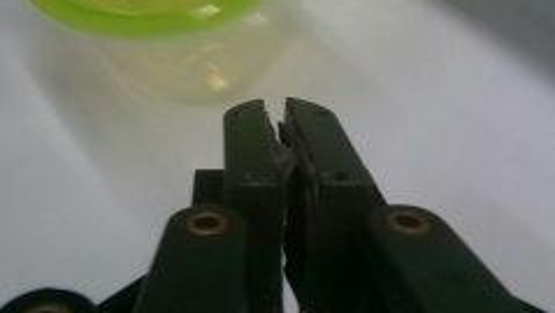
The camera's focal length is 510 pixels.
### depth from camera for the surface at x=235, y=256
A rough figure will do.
6 cm

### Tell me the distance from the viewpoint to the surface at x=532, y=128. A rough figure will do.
18 cm

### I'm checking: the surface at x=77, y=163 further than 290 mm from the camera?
no

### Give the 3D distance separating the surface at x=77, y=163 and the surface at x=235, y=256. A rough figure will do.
14 cm

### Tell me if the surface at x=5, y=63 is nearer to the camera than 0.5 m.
yes

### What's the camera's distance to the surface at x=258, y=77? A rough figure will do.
20 cm

